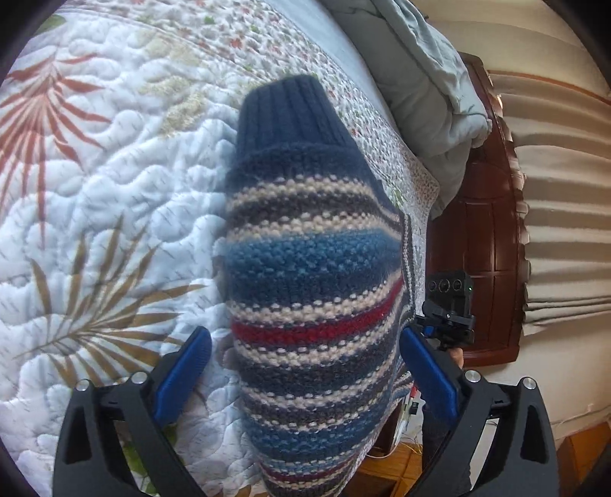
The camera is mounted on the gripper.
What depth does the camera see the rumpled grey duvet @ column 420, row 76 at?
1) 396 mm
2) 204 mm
1
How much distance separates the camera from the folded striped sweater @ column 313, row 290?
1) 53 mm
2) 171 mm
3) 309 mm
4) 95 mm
4
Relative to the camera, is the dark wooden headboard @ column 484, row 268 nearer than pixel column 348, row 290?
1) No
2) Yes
1
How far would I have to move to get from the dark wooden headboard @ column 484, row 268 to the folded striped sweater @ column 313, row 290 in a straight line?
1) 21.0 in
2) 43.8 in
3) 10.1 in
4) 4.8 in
2
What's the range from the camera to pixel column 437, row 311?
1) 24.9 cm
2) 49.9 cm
1
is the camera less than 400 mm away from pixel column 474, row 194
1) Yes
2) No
2
